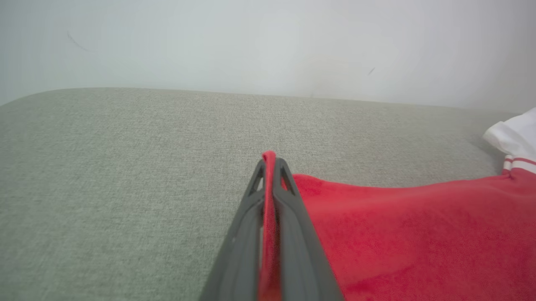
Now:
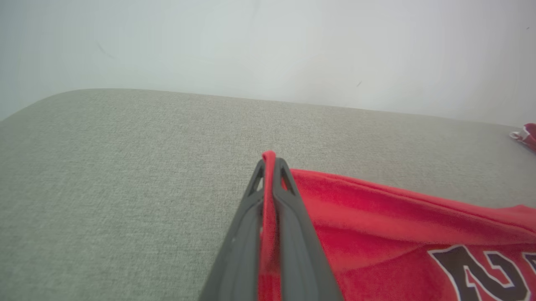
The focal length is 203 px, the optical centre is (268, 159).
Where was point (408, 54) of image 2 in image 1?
[428, 38]
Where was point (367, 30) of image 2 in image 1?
[383, 10]
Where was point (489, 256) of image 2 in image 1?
out of view
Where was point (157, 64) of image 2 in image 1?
[139, 56]
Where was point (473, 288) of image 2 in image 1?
out of view
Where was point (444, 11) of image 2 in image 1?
out of view
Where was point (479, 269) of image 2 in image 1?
out of view
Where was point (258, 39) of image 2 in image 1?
[255, 23]
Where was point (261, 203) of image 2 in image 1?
on the gripper
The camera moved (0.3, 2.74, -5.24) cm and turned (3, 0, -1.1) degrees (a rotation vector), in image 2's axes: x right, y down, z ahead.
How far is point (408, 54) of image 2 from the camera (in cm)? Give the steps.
Same point in image 1: (428, 38)
Lens distortion: too large to triangulate
Estimated depth: about 46.0 cm
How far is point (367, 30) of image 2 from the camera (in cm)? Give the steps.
Same point in image 1: (383, 10)
Lens distortion: too large to triangulate
Estimated depth: about 42.3 cm
